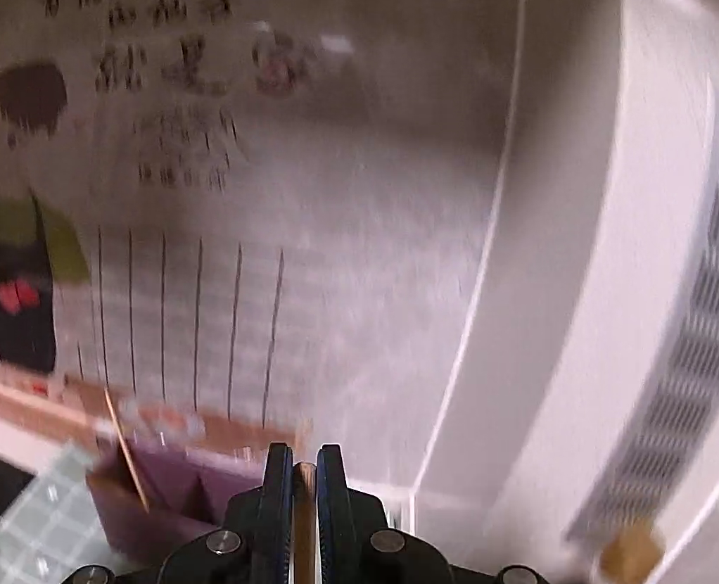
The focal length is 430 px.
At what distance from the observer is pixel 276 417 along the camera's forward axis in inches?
17.71

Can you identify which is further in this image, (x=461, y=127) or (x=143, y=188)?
(x=143, y=188)

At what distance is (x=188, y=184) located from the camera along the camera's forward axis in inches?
15.05

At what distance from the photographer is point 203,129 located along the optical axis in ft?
1.20

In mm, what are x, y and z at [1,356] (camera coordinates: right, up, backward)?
(-506, -77, -456)

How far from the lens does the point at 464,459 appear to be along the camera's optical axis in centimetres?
32.7

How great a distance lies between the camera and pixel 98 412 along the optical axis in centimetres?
46.6

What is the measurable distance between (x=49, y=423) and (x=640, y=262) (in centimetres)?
66.1

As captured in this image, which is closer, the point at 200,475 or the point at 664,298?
the point at 664,298

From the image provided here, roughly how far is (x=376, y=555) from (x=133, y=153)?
1.388ft

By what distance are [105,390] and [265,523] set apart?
1.572 feet

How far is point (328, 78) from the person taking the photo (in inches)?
13.76

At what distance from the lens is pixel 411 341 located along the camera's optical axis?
1.363 feet

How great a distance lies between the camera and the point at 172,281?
41.1 centimetres

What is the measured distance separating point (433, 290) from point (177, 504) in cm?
34.4

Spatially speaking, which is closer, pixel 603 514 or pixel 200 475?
pixel 603 514

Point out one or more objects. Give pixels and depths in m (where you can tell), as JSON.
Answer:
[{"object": "green checked mat", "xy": [26, 563], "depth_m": 0.283}, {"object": "purple utensil box", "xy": [160, 500]}]

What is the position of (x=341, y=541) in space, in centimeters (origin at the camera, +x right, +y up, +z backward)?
(-0.2, -4.9, -7.5)
